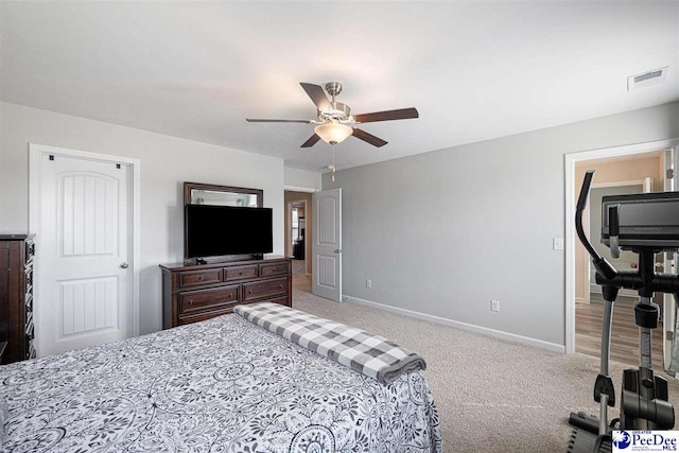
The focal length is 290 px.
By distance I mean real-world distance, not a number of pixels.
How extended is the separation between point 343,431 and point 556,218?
313 centimetres

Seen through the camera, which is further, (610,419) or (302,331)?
(610,419)

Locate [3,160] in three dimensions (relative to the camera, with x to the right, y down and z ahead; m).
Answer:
(-2.88, -0.56, 2.49)

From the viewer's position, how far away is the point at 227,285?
10.9 feet

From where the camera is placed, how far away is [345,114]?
2.10 meters

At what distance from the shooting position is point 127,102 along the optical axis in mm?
2488

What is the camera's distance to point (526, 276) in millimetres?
3229

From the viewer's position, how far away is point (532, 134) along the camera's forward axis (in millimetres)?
3172

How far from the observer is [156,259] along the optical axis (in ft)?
10.8

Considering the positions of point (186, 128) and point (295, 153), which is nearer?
point (186, 128)

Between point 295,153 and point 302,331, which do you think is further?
point 295,153

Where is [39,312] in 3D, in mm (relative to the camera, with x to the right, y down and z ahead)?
(-2727, 782, 2643)

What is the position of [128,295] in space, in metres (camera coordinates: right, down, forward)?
(-2.27, 0.74, 3.14)

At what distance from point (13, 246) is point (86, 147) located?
1293mm

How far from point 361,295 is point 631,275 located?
3758 mm

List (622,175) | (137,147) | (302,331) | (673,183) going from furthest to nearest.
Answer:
(622,175) → (137,147) → (673,183) → (302,331)

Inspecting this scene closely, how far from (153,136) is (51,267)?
162cm

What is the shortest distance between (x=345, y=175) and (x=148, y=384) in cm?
436

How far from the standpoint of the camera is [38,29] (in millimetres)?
1600

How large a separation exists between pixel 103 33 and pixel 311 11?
46.9 inches

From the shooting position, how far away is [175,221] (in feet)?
11.3

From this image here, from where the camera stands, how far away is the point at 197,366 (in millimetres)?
1345

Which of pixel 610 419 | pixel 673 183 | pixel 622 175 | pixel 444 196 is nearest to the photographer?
pixel 610 419
